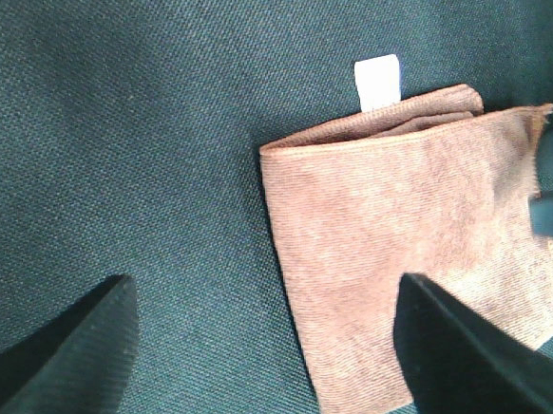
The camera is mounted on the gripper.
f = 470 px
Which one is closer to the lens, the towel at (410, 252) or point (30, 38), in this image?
Point (30, 38).

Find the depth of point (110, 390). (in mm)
Roughly 103 millimetres.

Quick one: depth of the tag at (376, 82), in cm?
Roughly 26.0 centimetres.

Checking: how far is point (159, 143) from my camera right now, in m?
Roughly 0.215 metres.

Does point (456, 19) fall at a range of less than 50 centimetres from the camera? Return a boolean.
True

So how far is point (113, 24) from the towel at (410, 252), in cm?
Roughly 18.7 centimetres.

